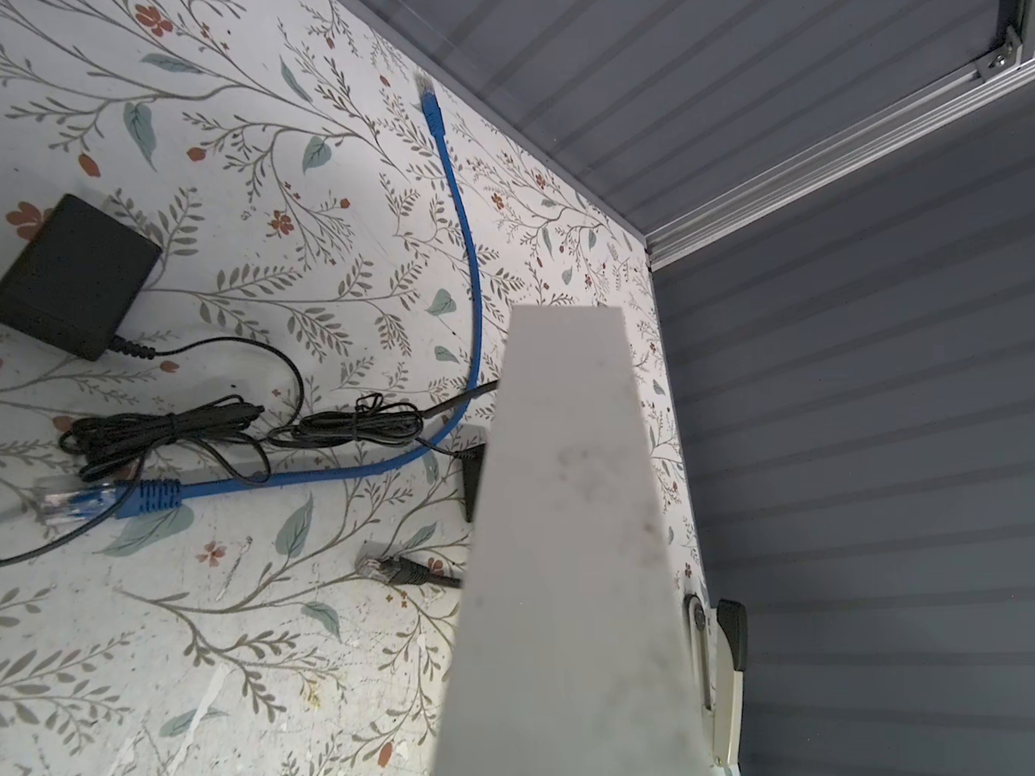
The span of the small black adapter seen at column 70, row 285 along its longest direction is 5.3 centimeters.
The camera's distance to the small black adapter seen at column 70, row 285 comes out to 19.5 centimeters.
